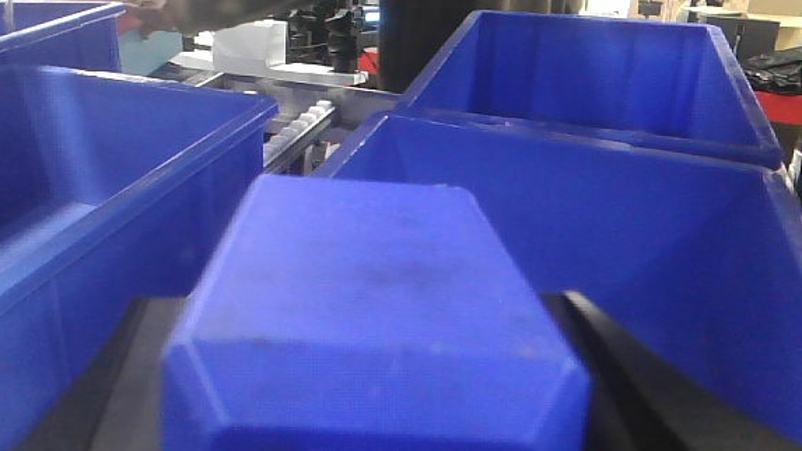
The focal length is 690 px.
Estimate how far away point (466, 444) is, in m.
0.062
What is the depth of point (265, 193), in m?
0.114
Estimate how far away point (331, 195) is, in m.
0.113
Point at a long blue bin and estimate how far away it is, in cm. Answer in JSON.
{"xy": [636, 81], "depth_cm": 105.0}
